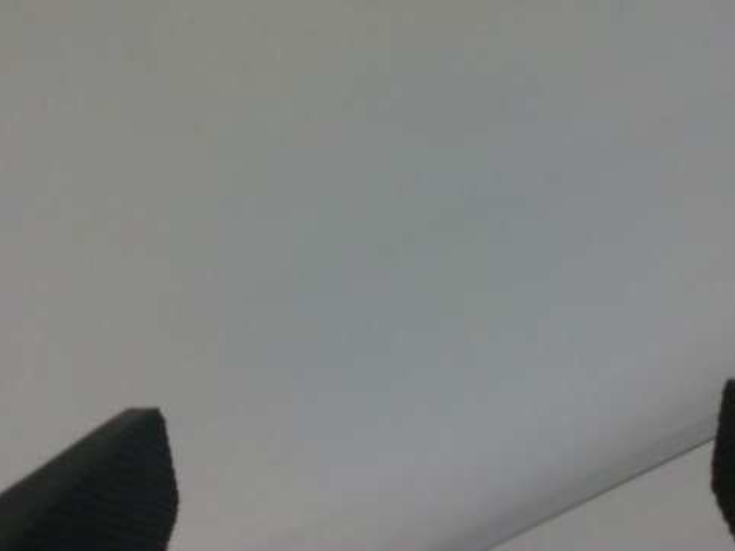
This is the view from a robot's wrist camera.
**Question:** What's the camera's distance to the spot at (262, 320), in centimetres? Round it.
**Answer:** 56 cm

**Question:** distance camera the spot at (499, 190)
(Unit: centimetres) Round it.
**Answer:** 56 cm

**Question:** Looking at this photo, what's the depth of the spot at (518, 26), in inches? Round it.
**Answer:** 20 in

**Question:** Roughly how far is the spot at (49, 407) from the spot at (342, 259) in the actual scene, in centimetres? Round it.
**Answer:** 25 cm

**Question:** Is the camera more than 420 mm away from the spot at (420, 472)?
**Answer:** Yes

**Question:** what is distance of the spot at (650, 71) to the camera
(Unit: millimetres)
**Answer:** 549 mm

